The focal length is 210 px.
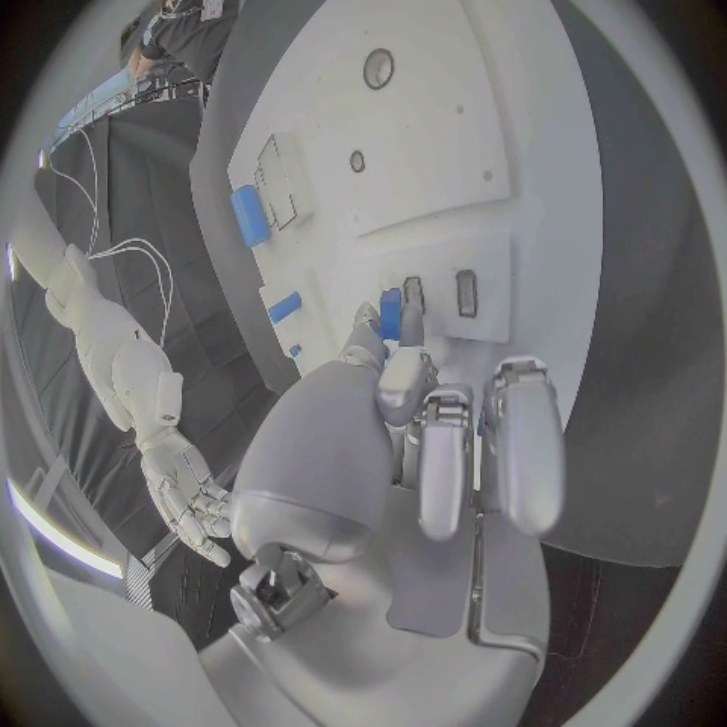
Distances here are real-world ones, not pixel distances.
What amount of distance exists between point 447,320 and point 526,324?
5.1 centimetres

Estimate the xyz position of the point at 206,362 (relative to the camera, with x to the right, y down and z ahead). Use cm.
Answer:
(-85.1, -1.4, 88.9)

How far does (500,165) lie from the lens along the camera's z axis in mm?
68

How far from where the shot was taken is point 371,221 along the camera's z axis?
5.05 inches

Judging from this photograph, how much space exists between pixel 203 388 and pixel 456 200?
49.00 inches

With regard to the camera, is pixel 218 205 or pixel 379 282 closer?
pixel 379 282

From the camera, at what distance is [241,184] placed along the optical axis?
215 mm

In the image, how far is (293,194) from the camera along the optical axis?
147mm

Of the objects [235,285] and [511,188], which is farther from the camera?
[235,285]

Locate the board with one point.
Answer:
(441, 121)

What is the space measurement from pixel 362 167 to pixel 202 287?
107.8 cm

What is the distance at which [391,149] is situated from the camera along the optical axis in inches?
3.76

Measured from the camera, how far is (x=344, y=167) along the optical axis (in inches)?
4.73

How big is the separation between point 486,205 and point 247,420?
55.59 inches

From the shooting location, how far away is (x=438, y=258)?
0.114m

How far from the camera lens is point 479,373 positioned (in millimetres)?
139

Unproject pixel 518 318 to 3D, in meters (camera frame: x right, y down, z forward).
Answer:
(0.091, -0.023, 0.102)

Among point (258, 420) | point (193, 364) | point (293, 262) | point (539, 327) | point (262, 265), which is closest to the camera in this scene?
point (539, 327)
